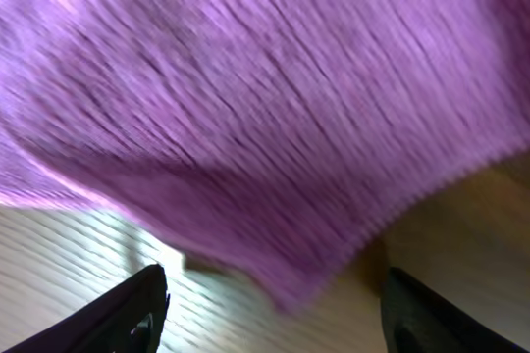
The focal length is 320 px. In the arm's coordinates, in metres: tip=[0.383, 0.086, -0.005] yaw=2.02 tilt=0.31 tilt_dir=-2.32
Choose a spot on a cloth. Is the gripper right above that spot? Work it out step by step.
Cloth: pixel (258, 122)
Spot straight below the gripper: (273, 283)
Offset right in the image ≈ -0.003 m
Offset up in the image ≈ 0.050 m
Image right, in the arm's axes = (cos(yaw), sin(yaw)) = (cos(2.02), sin(2.02)) = (-0.434, 0.901)
Image up, in the arm's axes = (-sin(yaw), cos(yaw)) = (-0.901, -0.434)
Move = offset right × image right + offset up × image up = -0.003 × (-0.434, 0.901) + 0.050 × (-0.901, -0.434) = (-0.044, -0.024) m
Goal = tip + move = (0.383, 0.086) + (-0.044, -0.024) = (0.339, 0.062) m
Length of the move = √((-0.044)² + (-0.024)²) = 0.050 m
Lined up (within 0.02 m)? 0.050 ≥ 0.02, so no
